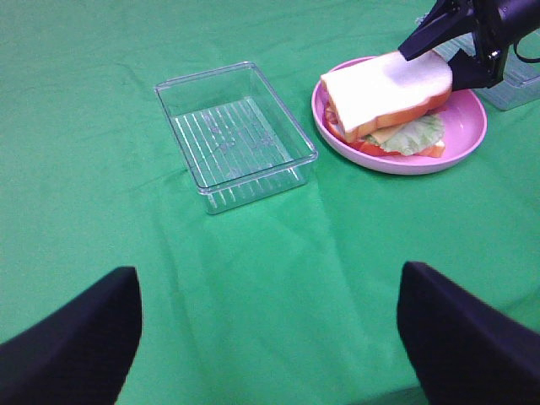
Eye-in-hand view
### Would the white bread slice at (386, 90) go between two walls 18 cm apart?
yep

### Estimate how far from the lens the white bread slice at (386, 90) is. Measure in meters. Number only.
0.485

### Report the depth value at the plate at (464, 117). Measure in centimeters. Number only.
53.1

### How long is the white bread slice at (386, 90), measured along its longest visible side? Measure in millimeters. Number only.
138

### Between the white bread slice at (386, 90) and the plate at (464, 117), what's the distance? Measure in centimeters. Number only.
12.3

